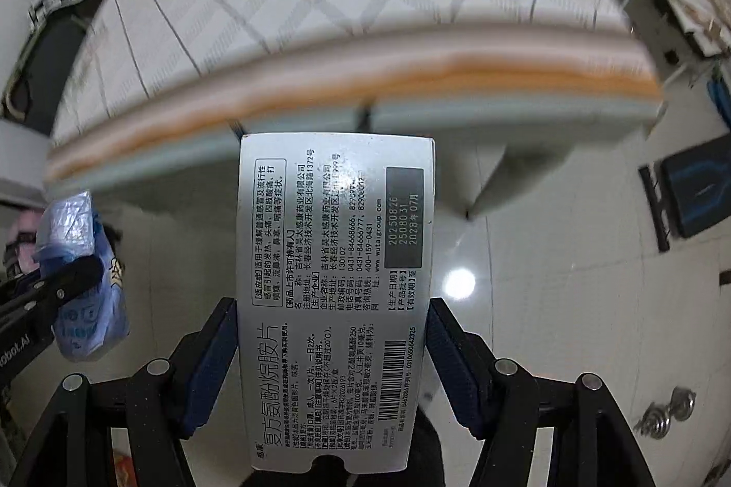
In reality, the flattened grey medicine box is 2.5 in wide.
